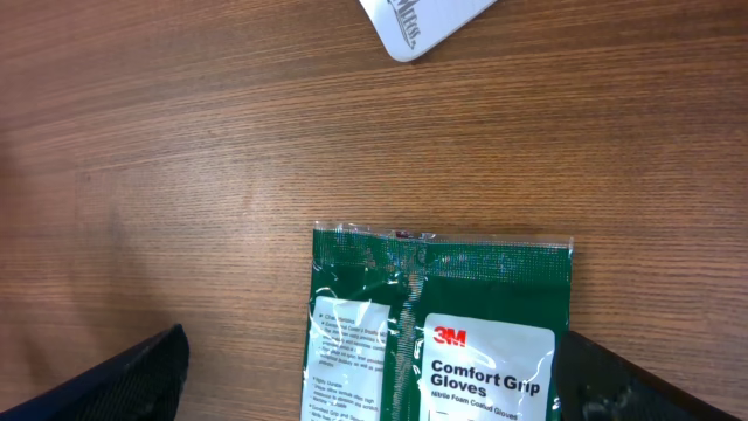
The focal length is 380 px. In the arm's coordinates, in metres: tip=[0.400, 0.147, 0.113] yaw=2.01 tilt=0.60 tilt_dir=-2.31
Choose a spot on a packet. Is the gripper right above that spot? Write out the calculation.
Packet: pixel (437, 325)
Going straight down, the gripper lands at: (422, 300)
Gap right in the image ≈ 0.008 m
Gap up in the image ≈ -0.013 m
Image right, in the arm's axes = (cos(yaw), sin(yaw)) = (cos(2.01), sin(2.01)) = (-0.425, 0.905)
Image up, in the arm's axes = (-sin(yaw), cos(yaw)) = (-0.905, -0.425)
Move = gap right * image right + gap up * image up = 0.008 * (-0.425, 0.905) + (-0.013) * (-0.905, -0.425) = (0.008, 0.013) m
Goal = tip + move = (0.400, 0.147) + (0.008, 0.013) = (0.408, 0.160) m
Distance to move = sqrt(0.008^2 + 0.013^2) = 0.015 m
Lined up (within 0.02 m)? 0.015 < 0.02, so yes
